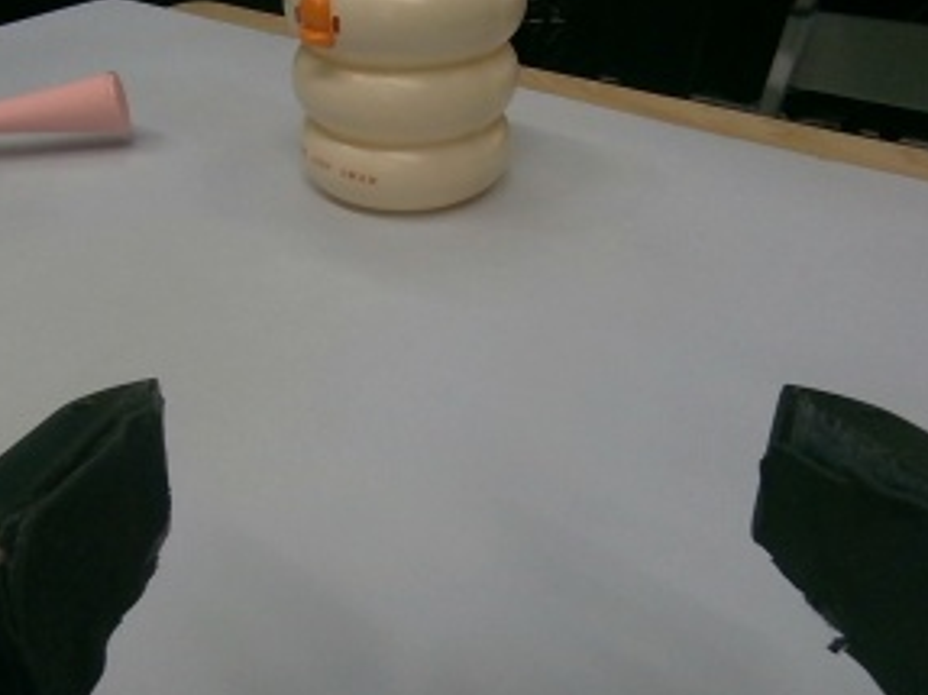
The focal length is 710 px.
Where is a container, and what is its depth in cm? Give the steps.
Pixel: (405, 98)
Edges: (302, 103), (506, 103)
Span in pixels = 506 - 302 = 204 px
True span ≈ 8.8 cm
Depth = focal length × true span / span in pixels = 710 × 8.8 / 204 = 30.6 cm
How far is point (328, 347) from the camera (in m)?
0.25
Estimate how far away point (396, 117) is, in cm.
28.7
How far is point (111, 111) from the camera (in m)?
0.37
